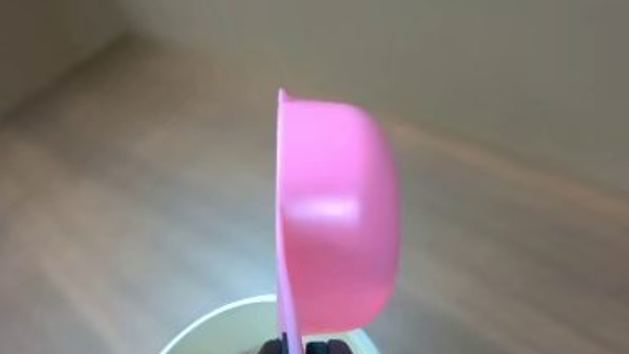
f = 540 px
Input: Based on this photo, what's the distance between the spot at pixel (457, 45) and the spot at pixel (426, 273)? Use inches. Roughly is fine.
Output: 8 inches
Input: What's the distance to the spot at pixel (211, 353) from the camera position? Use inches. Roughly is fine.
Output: 15 inches
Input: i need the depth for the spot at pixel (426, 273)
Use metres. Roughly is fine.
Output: 0.47 metres
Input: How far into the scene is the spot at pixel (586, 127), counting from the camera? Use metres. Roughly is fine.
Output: 0.44 metres
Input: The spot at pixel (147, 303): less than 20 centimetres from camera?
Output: no
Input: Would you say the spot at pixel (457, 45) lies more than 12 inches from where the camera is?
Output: yes
